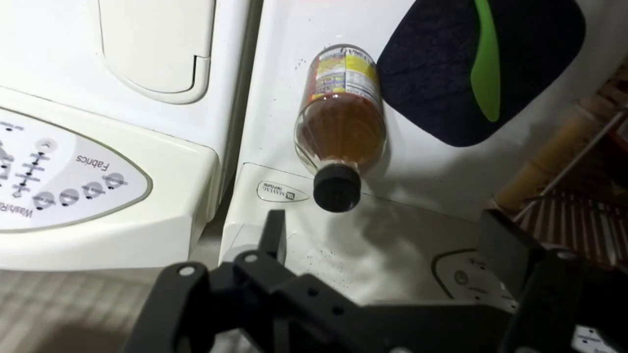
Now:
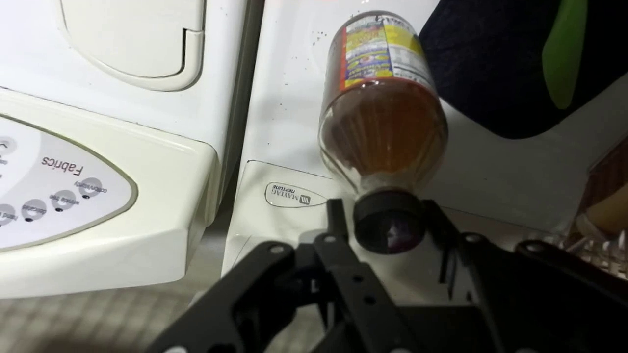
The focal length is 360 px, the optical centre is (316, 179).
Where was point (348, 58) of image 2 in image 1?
[317, 79]
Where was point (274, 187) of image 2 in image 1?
[264, 185]
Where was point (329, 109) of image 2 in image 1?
[301, 114]
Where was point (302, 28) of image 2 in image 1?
[287, 56]
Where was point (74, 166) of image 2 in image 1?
[102, 163]
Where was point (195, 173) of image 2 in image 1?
[199, 172]
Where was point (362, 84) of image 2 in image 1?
[323, 97]
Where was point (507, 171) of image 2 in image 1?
[458, 174]
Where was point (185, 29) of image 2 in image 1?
[196, 56]
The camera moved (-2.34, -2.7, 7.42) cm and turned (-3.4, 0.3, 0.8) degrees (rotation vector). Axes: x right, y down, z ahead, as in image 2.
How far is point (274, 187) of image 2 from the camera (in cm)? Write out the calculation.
Match in image 1: (264, 185)
Lens distortion: small
Corrected for the turn = (264, 185) rotated by (3.4, -0.3, -0.8) degrees = (262, 164)
Disparity in y = 164 − 187 = -23 px
Pixels from centre = 164 − 179 = -15 px
Depth = (focal length × move down − pixels from centre × move ahead) ÷ disparity = (360 × (-2.7) − (-15) × 7.42) ÷ (-23) = (-972 − (-111.3)) ÷ (-23) = -860.7 ÷ (-23) = 37.4 cm
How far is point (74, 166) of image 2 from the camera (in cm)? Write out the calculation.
Match in image 1: (102, 163)
Lens distortion: small
Corrected for the turn = (102, 163) rotated by (3.4, -0.3, -0.8) degrees = (98, 144)
Disparity in x = 98 − 74 = 24 px
Pixels from centre = 98 − 316 = -218 px
Depth = (focal length × move right − pixels from centre × move ahead) ÷ disparity = (360 × (-2.34) − (-218) × 7.42) ÷ 24 = (-842.4 − (-1617.56)) ÷ 24 = 775.16 ÷ 24 = 32.3 cm
